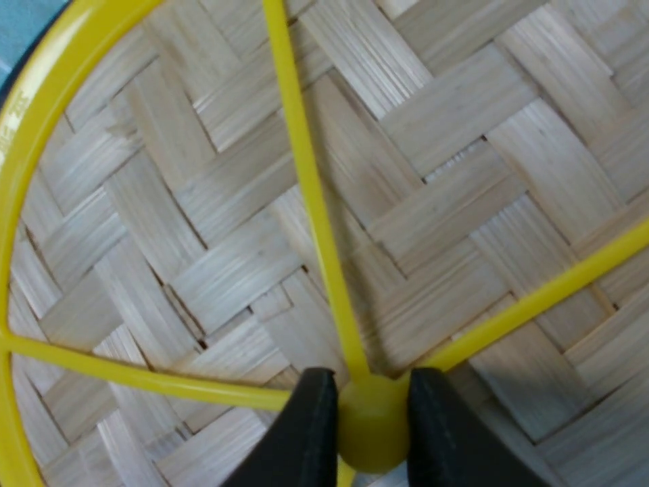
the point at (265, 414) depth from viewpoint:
13 centimeters
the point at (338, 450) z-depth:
10 centimeters
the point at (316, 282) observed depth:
13 centimeters
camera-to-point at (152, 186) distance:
13 centimeters
